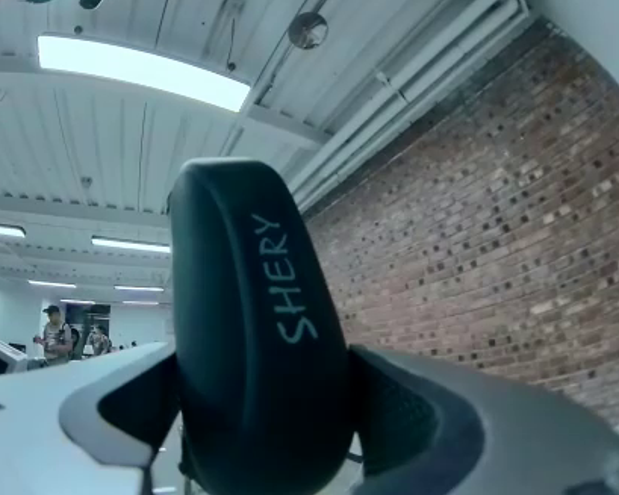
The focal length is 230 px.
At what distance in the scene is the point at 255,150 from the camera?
1.999m

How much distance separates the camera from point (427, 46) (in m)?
0.996

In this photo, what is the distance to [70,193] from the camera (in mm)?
1674

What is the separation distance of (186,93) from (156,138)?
85.2cm

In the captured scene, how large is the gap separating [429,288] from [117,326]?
18.099ft

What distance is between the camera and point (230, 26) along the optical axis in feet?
3.069

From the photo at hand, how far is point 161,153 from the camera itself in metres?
1.694

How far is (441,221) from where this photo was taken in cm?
144.1

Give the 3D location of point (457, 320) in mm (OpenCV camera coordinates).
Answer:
(925, 450, 1311)

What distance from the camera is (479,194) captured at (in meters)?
1.252

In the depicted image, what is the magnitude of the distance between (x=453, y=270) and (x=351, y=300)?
869mm

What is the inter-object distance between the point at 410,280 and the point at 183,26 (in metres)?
2.177

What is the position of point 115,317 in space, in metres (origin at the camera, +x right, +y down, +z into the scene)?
(-4.082, 1.601, 3.756)

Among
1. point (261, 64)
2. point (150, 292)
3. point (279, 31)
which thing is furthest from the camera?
point (150, 292)

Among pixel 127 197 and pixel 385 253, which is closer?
pixel 385 253

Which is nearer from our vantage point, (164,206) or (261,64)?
(261,64)

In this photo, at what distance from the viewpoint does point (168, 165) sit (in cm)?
185.3
